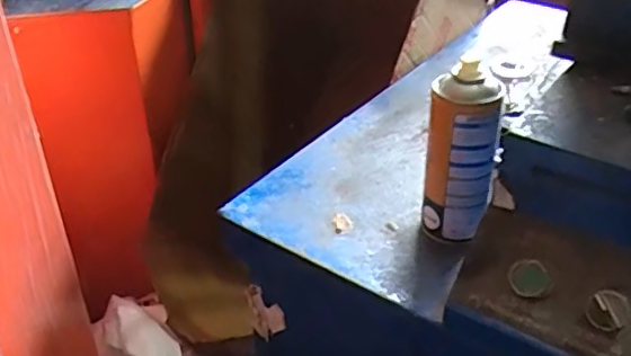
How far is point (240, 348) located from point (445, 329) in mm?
552

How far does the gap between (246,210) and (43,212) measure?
10.08 inches

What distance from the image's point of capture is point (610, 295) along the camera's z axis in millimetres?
486

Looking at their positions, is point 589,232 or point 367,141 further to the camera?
point 367,141

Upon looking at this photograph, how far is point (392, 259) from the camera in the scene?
0.64 m

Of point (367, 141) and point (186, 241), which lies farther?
point (186, 241)

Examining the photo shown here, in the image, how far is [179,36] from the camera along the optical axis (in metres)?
1.01

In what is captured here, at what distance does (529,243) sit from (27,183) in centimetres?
52.1

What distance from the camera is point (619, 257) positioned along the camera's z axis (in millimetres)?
489

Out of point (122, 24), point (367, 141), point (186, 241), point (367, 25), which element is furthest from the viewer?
point (367, 25)

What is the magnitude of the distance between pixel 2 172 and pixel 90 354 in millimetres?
410

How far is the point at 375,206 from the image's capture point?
70.3cm

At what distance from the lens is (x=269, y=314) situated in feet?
2.34

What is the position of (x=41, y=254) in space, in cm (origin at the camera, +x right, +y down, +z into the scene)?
(-34.0, 9.4, 80.9)

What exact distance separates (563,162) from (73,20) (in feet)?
2.28

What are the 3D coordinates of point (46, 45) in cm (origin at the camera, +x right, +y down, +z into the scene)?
(-39.0, -19.2, 94.8)

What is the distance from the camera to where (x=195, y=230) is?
126.2 centimetres

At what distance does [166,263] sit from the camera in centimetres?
125.1

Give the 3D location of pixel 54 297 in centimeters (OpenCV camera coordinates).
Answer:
(-35.3, 16.2, 88.4)

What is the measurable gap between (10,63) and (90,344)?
49.4cm

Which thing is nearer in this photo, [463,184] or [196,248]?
[463,184]

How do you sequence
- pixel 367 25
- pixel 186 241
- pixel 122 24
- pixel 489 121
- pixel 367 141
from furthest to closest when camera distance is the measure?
pixel 367 25 → pixel 186 241 → pixel 122 24 → pixel 367 141 → pixel 489 121

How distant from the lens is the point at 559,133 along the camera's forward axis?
508mm
